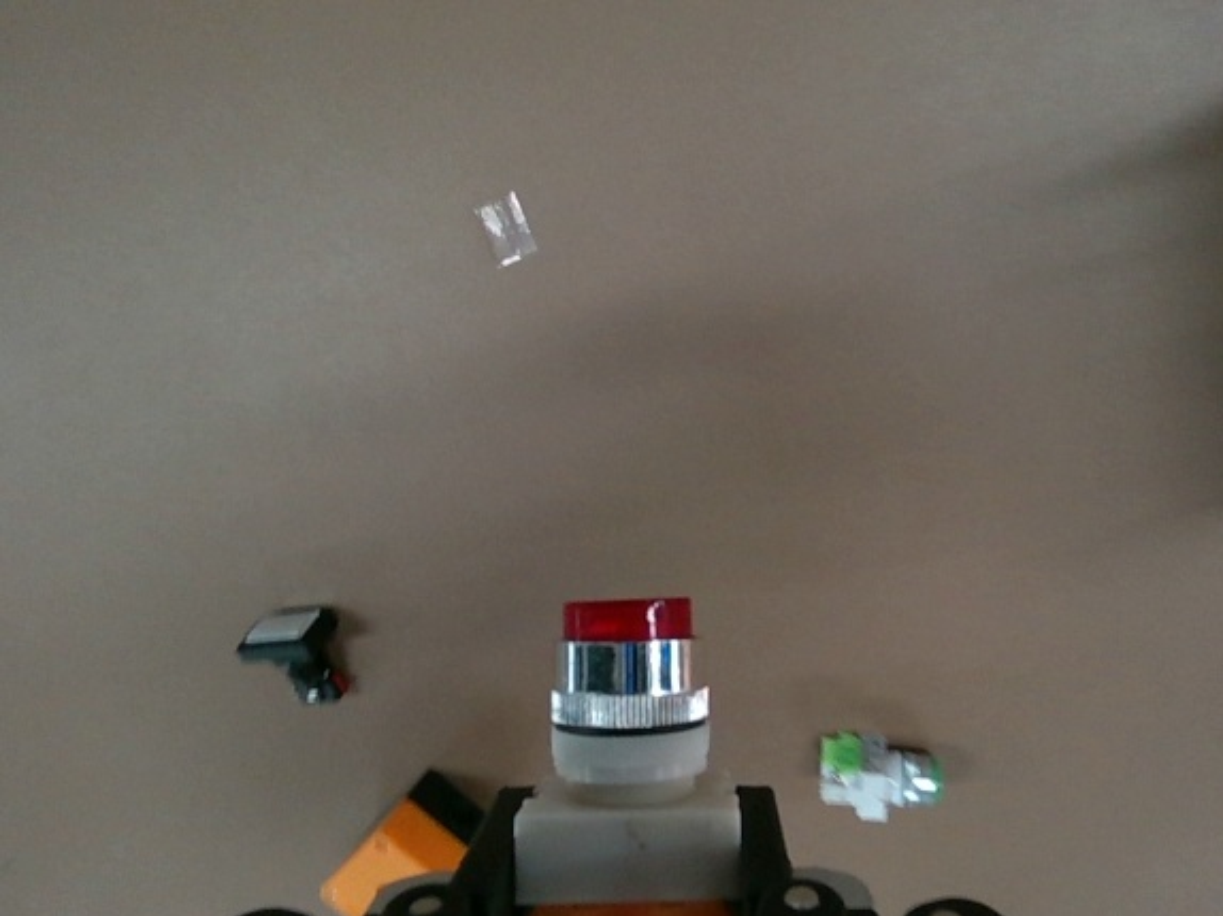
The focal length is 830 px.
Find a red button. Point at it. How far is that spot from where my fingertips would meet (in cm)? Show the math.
Where the fingertips would meet: pixel (636, 832), depth: about 16.4 cm
Red button: pixel (665, 616), depth: about 15.0 cm
Forward = object depth - fingertip depth = 15.0 - 16.4 = -1.4 cm
Right of the fingertips: about 0.6 cm
Down from the fingertips: about -4.5 cm
Distance = sqrt(forward^2 + right^2 + down^2) = sqrt((-1.4)^2 + 0.6^2 + (-4.5)^2) = 4.8 cm
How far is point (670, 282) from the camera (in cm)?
39.2
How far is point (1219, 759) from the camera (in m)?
0.428
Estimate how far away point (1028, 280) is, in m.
0.361
